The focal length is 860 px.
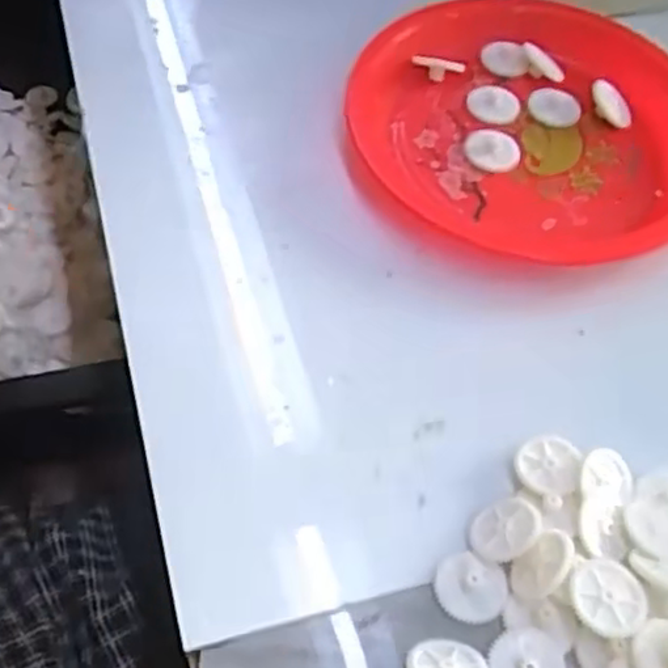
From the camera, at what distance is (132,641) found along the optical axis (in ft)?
1.080

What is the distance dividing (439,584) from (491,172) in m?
0.173

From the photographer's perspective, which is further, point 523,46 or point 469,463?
point 523,46

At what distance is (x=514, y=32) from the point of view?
39.0cm

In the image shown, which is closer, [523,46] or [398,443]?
[398,443]

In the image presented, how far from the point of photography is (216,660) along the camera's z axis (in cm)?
24.3

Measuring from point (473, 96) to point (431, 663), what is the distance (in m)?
0.242

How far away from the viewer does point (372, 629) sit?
248mm

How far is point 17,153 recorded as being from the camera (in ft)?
1.924

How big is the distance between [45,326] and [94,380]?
117mm

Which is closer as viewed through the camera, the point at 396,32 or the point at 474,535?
the point at 474,535

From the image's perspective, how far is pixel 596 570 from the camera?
0.814 ft

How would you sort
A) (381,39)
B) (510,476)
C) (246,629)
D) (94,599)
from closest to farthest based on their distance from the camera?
(246,629) < (510,476) < (94,599) < (381,39)

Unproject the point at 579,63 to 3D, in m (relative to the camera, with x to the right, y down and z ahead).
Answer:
(0.109, -0.120, 0.381)

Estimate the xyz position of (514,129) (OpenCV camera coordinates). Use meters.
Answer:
(0.077, -0.087, 0.364)

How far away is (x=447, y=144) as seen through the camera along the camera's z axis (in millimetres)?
361

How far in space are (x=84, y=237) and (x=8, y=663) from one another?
0.929 ft

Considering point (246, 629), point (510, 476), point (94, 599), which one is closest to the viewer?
point (246, 629)

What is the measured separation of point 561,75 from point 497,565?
22.9cm

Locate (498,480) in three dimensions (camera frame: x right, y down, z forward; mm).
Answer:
(53, 47, 276)

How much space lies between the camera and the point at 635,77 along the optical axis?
1.221ft

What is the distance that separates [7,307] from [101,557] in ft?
0.638

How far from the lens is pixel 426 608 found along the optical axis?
0.252 meters
